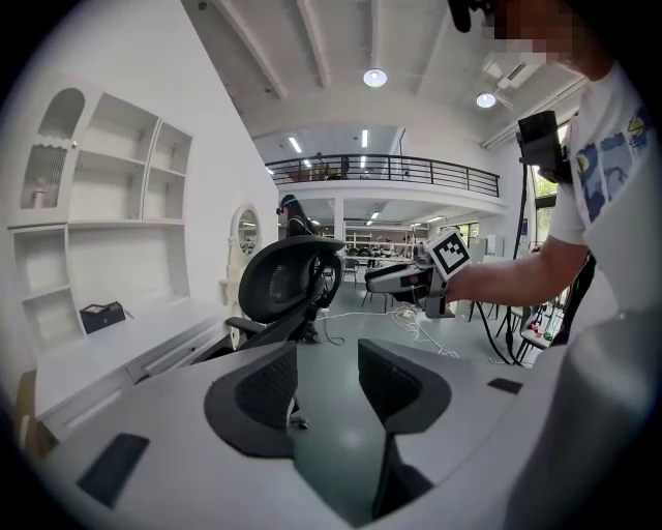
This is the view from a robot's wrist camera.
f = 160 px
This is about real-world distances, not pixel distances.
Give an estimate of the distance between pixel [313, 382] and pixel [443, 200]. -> About 491.2 centimetres
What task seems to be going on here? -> A person seems to be using hand-held grippers near an office chair and a white desk, perhaps to record a demonstration.
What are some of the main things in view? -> Office chair, white desk with shelves, mirror, lamps, railing, person's arm
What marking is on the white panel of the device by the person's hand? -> A black and white square marker pattern
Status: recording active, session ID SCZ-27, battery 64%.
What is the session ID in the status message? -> SCZ-27
